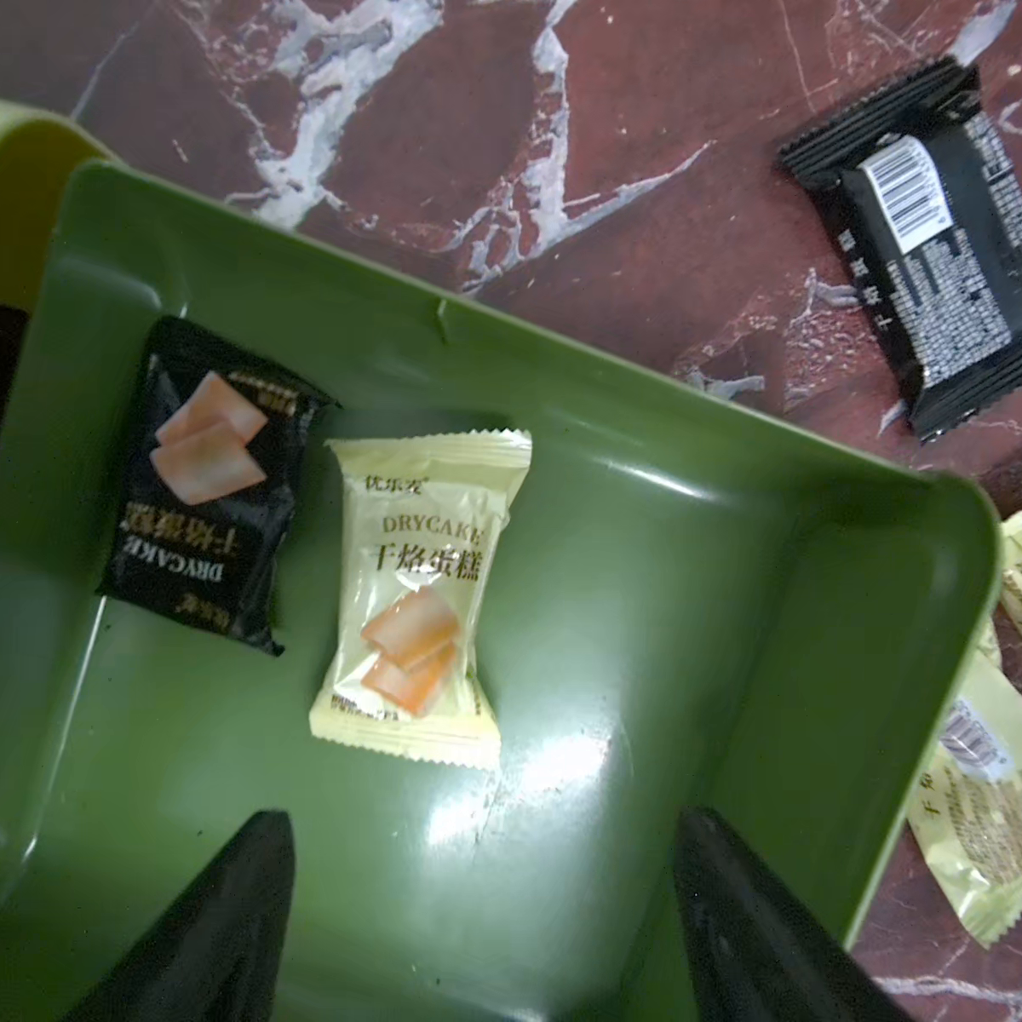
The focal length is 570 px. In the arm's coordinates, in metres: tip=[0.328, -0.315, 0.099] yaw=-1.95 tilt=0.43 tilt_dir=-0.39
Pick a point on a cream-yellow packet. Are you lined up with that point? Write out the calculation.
Cream-yellow packet: pixel (1002, 811)
Going straight down, the gripper lands at: (481, 696)
Error right in the image ≈ 0.138 m
Error up in the image ≈ -0.029 m
Image right, in the arm's axes = (cos(yaw), sin(yaw)) = (cos(-1.95), sin(-1.95)) = (-0.370, -0.929)
Image up, in the arm's axes = (-sin(yaw), cos(yaw)) = (0.929, -0.370)
Move = error right * image right + error up * image up = 0.138 * (-0.370, -0.929) + (-0.029) * (0.929, -0.370) = (-0.078, -0.117) m
Target = tip + move = (0.328, -0.315) + (-0.078, -0.117) = (0.250, -0.432) m
Length of the move = sqrt((-0.078)^2 + (-0.117)^2) = 0.141 m
Lined up (within 0.02 m)? 0.141 >= 0.02, so no
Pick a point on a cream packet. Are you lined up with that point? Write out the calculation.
Cream packet: pixel (400, 700)
Going straight down, the gripper lands at: (481, 696)
Error right in the image ≈ -0.022 m
Error up in the image ≈ -0.001 m
Image right, in the arm's axes = (cos(yaw), sin(yaw)) = (cos(-1.95), sin(-1.95)) = (-0.370, -0.929)
Image up, in the arm's axes = (-sin(yaw), cos(yaw)) = (0.929, -0.370)
Move = error right * image right + error up * image up = -0.022 * (-0.370, -0.929) + (-0.001) * (0.929, -0.370) = (0.007, 0.021) m
Target = tip + move = (0.328, -0.315) + (0.007, 0.021) = (0.335, -0.294) m
Length of the move = sqrt(0.007^2 + 0.021^2) = 0.022 m
Lined up (within 0.02 m)? 0.022 >= 0.02, so no
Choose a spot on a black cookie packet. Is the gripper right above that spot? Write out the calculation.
Black cookie packet: pixel (224, 413)
Going straight down, the gripper lands at: (481, 696)
Error right in the image ≈ -0.066 m
Error up in the image ≈ 0.072 m
Image right, in the arm's axes = (cos(yaw), sin(yaw)) = (cos(-1.95), sin(-1.95)) = (-0.370, -0.929)
Image up, in the arm's axes = (-sin(yaw), cos(yaw)) = (0.929, -0.370)
Move = error right * image right + error up * image up = -0.066 * (-0.370, -0.929) + 0.072 * (0.929, -0.370) = (0.091, 0.035) m
Target = tip + move = (0.328, -0.315) + (0.091, 0.035) = (0.419, -0.280) m
Length of the move = sqrt(0.091^2 + 0.035^2) = 0.097 m
Lined up (within 0.02 m)? 0.097 >= 0.02, so no
